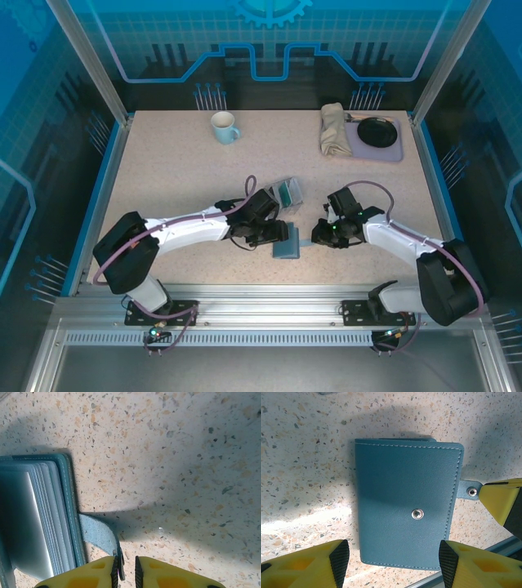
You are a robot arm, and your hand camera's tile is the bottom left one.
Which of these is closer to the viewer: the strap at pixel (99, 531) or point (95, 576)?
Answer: That would be point (95, 576).
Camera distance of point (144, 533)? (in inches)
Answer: 4.5 in from the camera.
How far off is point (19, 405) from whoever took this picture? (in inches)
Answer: It's about 5.1 in away.
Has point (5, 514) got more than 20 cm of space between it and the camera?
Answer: No.
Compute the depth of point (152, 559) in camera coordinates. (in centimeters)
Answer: It's roughly 8.2 cm from the lens.
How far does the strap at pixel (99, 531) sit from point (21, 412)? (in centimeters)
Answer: Best guess: 9.8 cm.
